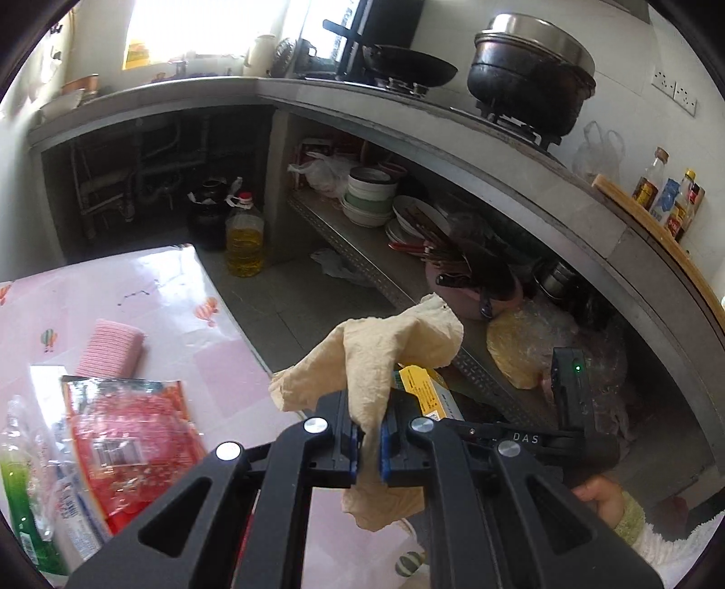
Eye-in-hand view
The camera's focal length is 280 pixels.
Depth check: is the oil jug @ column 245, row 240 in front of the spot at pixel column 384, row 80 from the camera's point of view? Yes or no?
No
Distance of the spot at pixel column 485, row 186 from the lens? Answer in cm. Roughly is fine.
~38 cm
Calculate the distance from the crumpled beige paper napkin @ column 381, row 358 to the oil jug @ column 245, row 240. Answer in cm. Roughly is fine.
~105 cm
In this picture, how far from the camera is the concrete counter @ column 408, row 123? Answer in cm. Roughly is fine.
~40 cm
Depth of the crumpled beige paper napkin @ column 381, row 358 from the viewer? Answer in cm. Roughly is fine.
~10 cm
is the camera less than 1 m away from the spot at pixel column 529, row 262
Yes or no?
Yes
